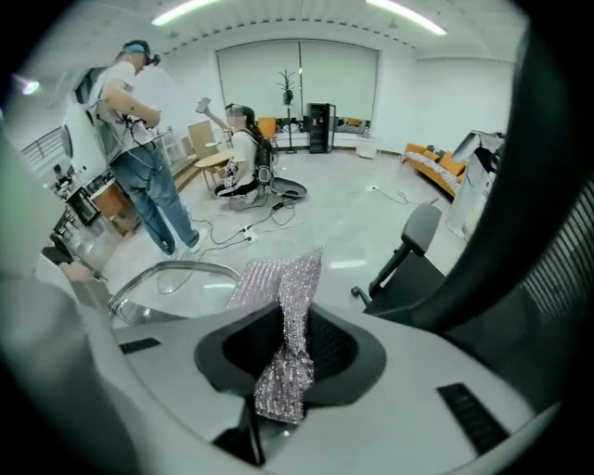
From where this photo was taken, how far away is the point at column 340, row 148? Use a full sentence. From the lens, the point at column 340, row 148 is about 2.99 meters away.
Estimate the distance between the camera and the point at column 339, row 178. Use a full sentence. The estimated depth of the point at column 339, row 178 from the camera is 1.96 meters.
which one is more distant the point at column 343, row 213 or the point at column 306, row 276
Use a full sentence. Checking the point at column 343, row 213 against the point at column 306, row 276, the farther from the camera turns out to be the point at column 343, row 213.
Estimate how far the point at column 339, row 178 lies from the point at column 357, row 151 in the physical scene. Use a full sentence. A string stretched from the point at column 357, row 151 to the point at column 339, row 178 would measure 1.45 meters.
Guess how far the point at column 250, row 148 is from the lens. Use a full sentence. The estimated depth of the point at column 250, row 148 from the camera is 1.10 meters.
